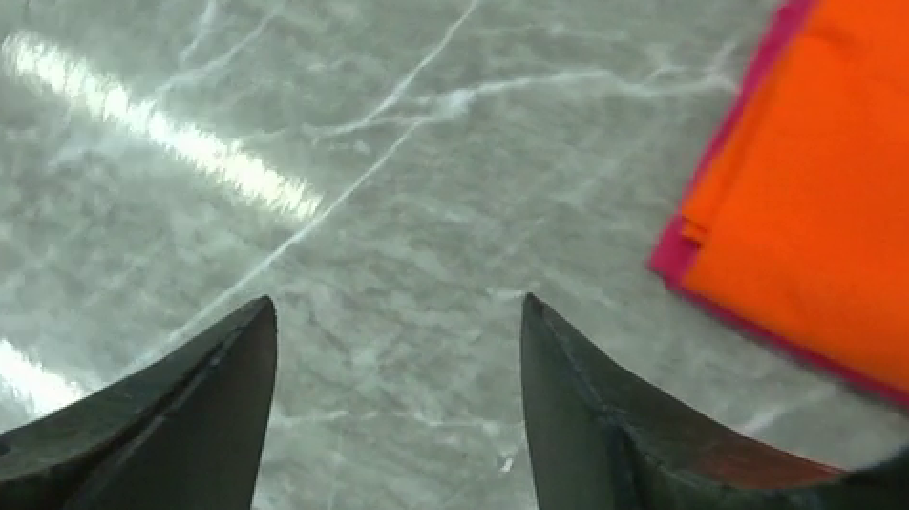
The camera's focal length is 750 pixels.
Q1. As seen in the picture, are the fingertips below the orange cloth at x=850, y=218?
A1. Yes.

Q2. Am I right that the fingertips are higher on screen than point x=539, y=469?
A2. Yes.

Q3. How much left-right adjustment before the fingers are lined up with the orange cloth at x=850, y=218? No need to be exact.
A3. About 0.20 meters right.

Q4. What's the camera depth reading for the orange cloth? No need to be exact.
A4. It's roughly 0.33 meters from the lens.

